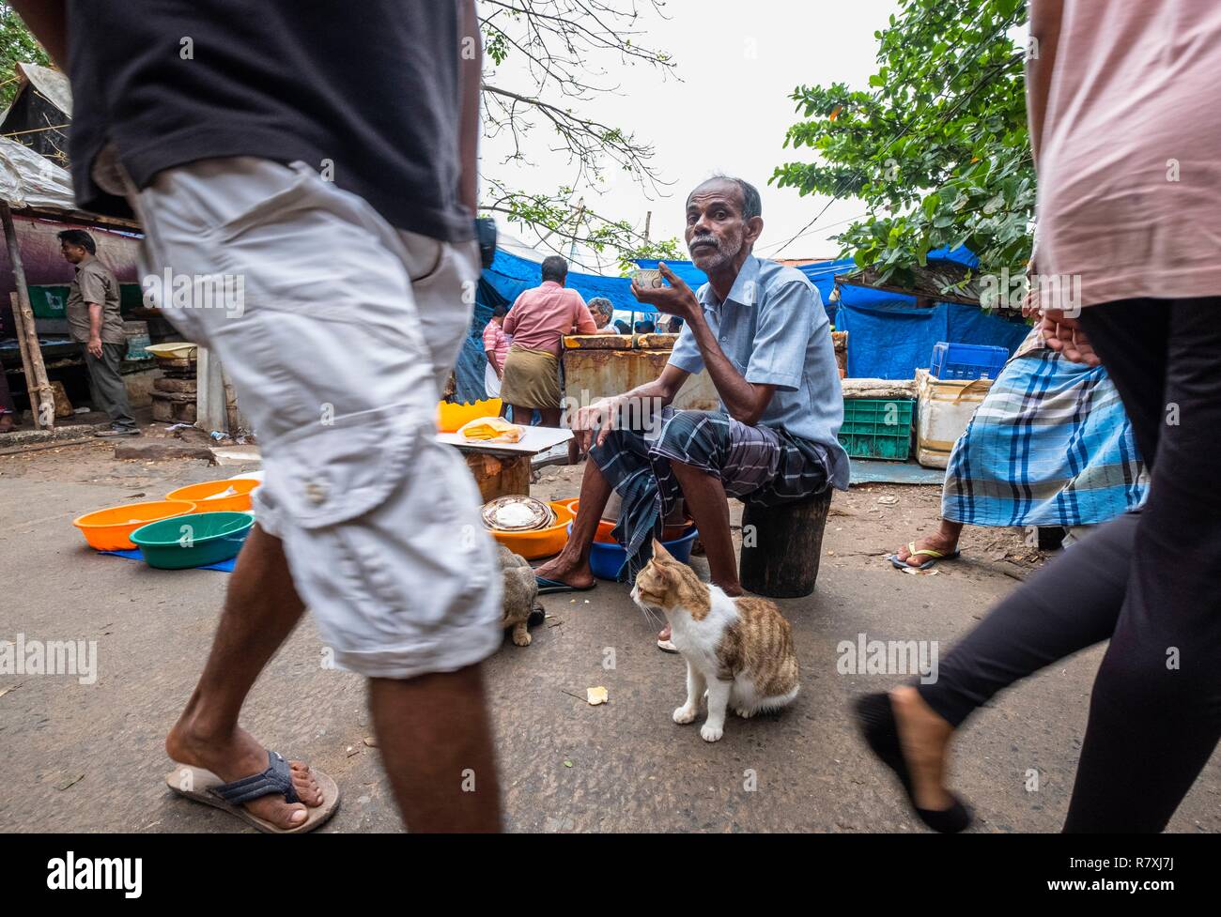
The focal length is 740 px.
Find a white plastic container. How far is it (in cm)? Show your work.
Pixel: (944, 415)
Edges: (923, 465), (957, 379)
Apparent span = sqrt((957 - 923)^2 + (465 - 379)^2) = 92 px
Actual span: about 38.1 cm
Depth = focal length * actual span / apparent span = 740 * 38.1 / 92 = 306.5 cm
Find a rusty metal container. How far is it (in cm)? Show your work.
Pixel: (626, 369)
Edges: (562, 358), (715, 387)
Apparent span = sqrt((715 - 562)^2 + (387 - 358)^2) = 156 px
Actual span: about 66.7 cm
Depth = focal length * actual span / apparent span = 740 * 66.7 / 156 = 316.4 cm
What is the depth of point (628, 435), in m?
1.614
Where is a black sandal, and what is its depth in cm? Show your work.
Pixel: (894, 760)
Edges: (858, 697), (955, 833)
Apparent span = sqrt((955 - 858)^2 + (833 - 697)^2) = 167 px
Actual span: about 19.2 cm
Depth = focal length * actual span / apparent span = 740 * 19.2 / 167 = 85.1 cm
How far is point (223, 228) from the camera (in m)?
0.693
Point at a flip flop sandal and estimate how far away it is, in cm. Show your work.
Pixel: (255, 789)
Edges: (165, 781), (338, 803)
Apparent span = sqrt((338 - 165)^2 + (803 - 781)^2) = 174 px
Actual span: about 23.1 cm
Depth = focal length * actual span / apparent span = 740 * 23.1 / 174 = 98.2 cm
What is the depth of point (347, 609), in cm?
67.6
